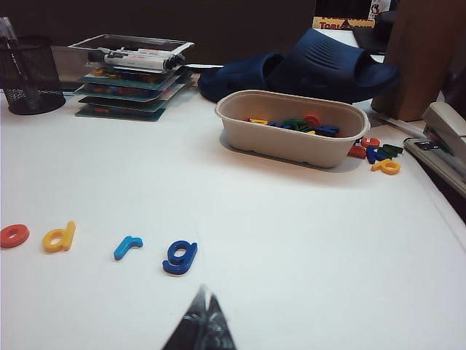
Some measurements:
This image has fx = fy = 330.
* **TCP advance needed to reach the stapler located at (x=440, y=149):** 31.8cm
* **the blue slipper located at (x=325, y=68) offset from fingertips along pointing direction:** 41.4cm
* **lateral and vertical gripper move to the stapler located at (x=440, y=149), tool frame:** right: 26.0cm / down: 11.2cm
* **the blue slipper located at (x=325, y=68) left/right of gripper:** right
